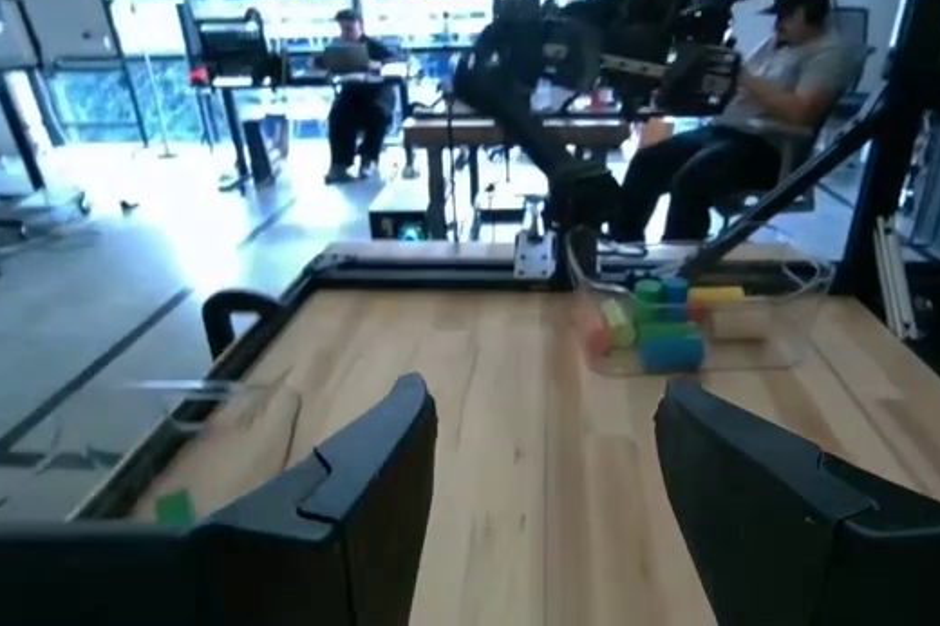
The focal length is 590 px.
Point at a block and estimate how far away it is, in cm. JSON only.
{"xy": [619, 324], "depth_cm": 64.6}
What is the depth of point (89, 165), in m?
4.49
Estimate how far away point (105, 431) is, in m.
1.93
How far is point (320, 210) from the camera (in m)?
3.99
